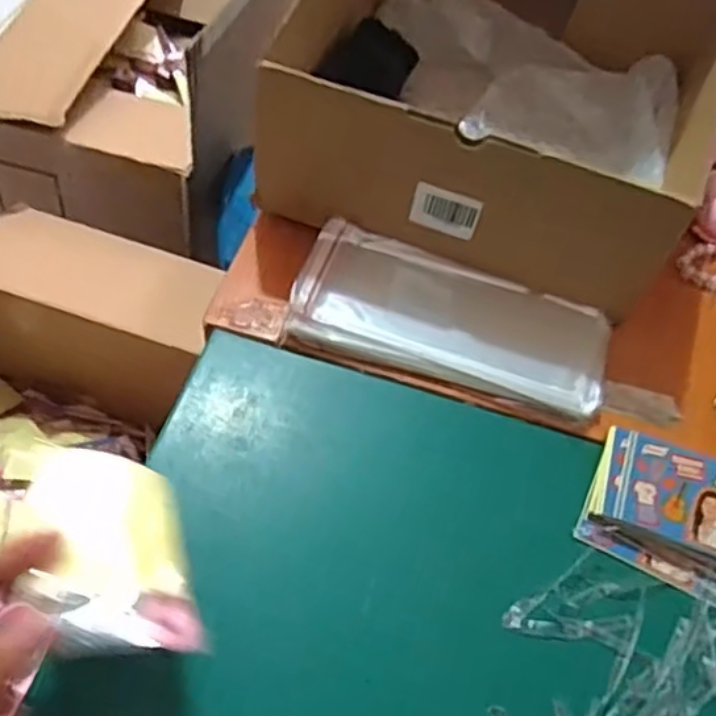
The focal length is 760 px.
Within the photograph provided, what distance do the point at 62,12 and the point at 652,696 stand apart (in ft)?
3.544

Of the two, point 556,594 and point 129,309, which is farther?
point 129,309

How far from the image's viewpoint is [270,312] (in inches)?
18.75

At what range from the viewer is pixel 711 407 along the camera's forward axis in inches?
18.54

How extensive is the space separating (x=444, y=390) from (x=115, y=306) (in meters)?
0.550

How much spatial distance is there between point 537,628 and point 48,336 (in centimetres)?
68.6

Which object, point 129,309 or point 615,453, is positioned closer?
point 615,453

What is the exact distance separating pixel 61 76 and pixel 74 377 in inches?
15.06

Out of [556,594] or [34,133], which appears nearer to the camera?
[556,594]

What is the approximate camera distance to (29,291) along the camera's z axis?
850 mm

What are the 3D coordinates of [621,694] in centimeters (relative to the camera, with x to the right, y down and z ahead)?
(12.8, 16.3, 35.2)

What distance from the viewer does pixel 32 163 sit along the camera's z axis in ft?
3.226

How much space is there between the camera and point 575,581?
388 mm

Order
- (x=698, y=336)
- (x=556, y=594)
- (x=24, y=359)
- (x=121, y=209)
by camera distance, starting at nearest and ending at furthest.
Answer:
(x=556, y=594) → (x=698, y=336) → (x=24, y=359) → (x=121, y=209)

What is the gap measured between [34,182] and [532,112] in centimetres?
69.3

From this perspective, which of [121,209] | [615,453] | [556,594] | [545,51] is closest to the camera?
[556,594]

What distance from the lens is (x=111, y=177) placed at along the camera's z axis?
1019mm

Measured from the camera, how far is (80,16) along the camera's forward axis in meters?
1.063

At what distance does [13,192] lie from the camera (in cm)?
101.9

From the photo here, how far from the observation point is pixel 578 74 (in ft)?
2.044

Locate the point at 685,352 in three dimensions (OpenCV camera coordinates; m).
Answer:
(0.213, -0.002, 0.503)

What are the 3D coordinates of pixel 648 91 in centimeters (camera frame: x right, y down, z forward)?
(22.1, -20.0, 61.0)

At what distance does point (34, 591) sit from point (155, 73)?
105.2 cm
